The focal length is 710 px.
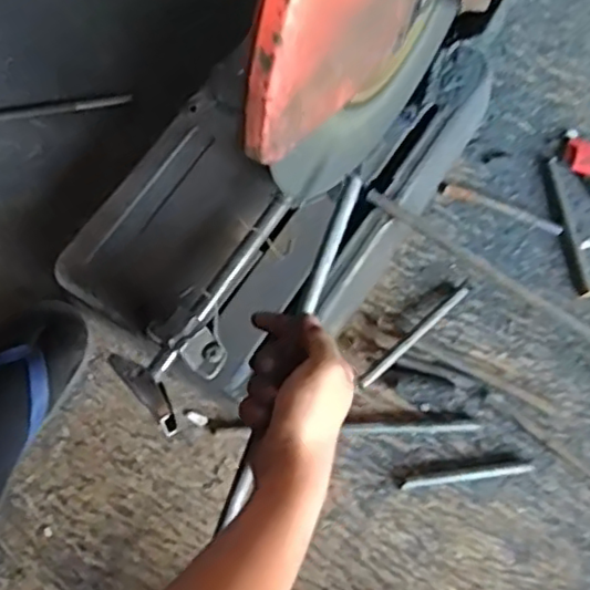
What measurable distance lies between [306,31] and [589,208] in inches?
20.07

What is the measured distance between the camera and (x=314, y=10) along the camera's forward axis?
1.137 ft

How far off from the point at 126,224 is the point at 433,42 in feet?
1.10

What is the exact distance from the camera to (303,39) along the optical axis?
1.153ft

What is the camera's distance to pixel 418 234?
755 mm

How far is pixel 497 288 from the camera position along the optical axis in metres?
0.73

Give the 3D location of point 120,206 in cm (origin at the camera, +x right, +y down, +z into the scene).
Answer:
(-17.2, -8.7, 71.0)

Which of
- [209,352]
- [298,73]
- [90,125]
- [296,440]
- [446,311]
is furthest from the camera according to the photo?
[90,125]

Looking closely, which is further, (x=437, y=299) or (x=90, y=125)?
(x=90, y=125)

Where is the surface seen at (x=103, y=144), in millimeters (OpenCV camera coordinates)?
(-216, -170, 814)

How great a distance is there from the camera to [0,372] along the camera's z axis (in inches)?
26.67

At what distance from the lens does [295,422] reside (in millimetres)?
426

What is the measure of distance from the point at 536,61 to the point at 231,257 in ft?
1.47

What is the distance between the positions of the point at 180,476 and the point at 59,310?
21.1 centimetres

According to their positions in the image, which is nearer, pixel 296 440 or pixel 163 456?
pixel 296 440

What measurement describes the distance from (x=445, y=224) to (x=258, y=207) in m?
0.22

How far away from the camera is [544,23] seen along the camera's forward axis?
0.84 m

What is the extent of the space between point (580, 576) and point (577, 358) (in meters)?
0.20

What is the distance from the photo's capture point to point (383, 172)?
2.328ft

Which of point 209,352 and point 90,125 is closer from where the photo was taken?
point 209,352

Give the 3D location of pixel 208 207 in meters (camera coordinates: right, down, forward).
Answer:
(-0.085, -0.087, 0.709)

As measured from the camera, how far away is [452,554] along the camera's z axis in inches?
25.23

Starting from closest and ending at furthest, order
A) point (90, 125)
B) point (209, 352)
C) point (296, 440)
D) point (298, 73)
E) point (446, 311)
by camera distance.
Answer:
point (298, 73), point (296, 440), point (209, 352), point (446, 311), point (90, 125)
